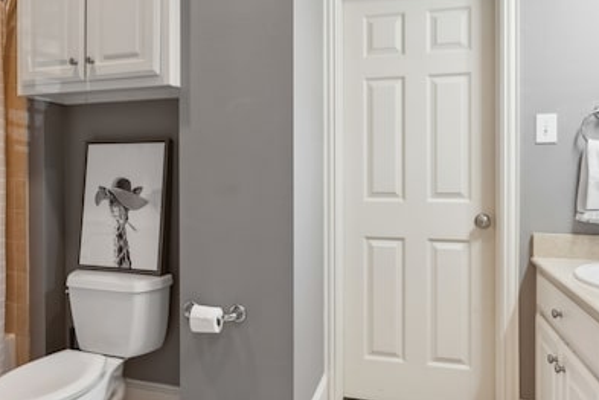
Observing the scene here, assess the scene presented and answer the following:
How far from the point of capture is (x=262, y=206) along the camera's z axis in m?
1.66

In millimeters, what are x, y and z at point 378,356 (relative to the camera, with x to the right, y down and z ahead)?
(366, 737, 2264)

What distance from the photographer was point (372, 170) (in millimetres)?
2188

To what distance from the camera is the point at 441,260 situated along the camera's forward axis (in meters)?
2.15

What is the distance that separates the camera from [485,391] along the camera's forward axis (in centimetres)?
217

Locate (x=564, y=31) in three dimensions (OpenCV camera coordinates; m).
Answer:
(1.06, -0.68, 1.88)

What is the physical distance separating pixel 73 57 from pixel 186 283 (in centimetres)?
102

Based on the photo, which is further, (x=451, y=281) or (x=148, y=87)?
(x=451, y=281)

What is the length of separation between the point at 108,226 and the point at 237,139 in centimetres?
80

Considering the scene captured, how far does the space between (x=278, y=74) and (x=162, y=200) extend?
2.57 ft

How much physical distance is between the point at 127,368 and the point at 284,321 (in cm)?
96

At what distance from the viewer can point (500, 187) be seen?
1973 mm

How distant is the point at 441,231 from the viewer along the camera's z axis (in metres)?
2.14

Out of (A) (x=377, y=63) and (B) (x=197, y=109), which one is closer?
(B) (x=197, y=109)

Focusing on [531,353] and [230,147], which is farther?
[531,353]

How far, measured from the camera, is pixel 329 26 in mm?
2059

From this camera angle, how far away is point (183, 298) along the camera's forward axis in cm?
176

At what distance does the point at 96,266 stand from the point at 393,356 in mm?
1447

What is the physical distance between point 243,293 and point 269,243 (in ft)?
0.72

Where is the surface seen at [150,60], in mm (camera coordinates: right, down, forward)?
(-569, -529, 1638)

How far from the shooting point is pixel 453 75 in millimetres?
2064
